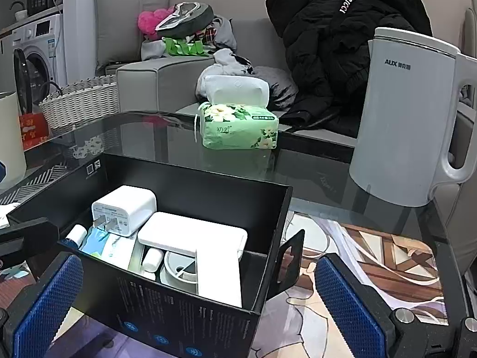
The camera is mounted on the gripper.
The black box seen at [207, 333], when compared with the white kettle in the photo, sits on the left.
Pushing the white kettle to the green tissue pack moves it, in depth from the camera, farther
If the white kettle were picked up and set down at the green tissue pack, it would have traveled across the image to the left.
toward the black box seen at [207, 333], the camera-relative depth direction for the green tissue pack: closer
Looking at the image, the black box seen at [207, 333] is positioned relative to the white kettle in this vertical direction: down.
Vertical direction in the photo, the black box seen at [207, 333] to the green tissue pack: up.
